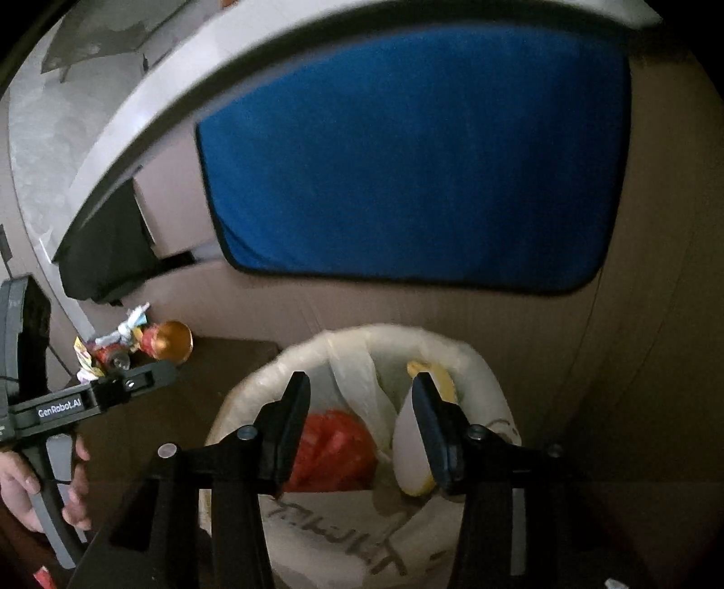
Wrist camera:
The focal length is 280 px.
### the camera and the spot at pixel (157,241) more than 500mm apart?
no

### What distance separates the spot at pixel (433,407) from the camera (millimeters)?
~91mm

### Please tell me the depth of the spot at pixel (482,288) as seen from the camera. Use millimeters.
~229mm

